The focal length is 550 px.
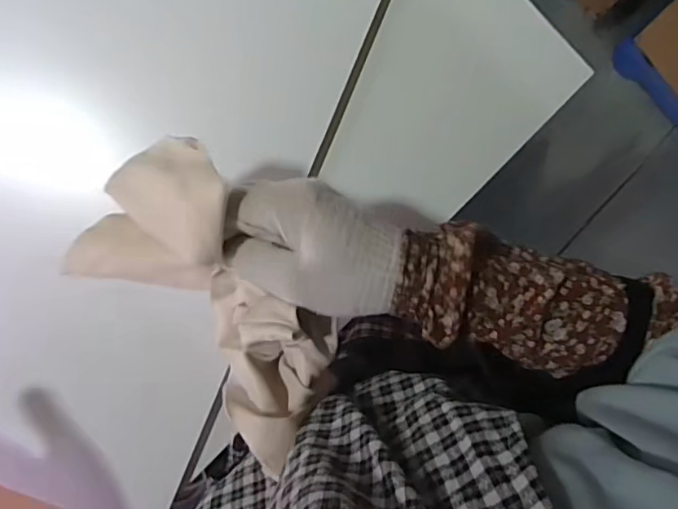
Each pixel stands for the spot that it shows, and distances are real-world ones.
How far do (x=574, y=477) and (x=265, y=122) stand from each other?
479mm

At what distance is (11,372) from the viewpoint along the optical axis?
0.652 meters

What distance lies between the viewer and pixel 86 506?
1.584ft

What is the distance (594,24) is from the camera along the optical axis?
4.457 ft

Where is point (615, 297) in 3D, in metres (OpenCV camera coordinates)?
(0.173, 0.027, 0.341)

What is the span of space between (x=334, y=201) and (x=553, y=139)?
3.946 feet

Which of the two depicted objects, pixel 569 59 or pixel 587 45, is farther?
pixel 587 45

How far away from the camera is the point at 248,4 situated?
0.553m

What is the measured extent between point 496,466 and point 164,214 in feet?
0.760

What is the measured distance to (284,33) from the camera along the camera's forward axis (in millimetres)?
562

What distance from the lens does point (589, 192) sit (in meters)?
1.420

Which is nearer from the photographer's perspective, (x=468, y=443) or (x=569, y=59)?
(x=468, y=443)

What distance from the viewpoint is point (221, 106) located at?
0.610 metres

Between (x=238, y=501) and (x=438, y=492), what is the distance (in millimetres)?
151

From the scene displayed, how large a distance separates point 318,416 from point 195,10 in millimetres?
431

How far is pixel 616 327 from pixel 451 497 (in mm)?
159

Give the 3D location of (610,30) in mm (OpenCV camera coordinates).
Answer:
(675, -556, 1360)

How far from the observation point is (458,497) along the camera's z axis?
252mm

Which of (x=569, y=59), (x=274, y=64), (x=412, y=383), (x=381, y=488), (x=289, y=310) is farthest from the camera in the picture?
(x=274, y=64)

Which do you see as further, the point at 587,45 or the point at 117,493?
the point at 587,45

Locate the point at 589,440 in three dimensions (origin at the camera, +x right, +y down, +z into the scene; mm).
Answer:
(122, 91, 267)

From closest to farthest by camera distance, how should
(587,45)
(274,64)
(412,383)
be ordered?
1. (412,383)
2. (274,64)
3. (587,45)

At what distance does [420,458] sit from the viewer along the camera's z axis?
0.948ft
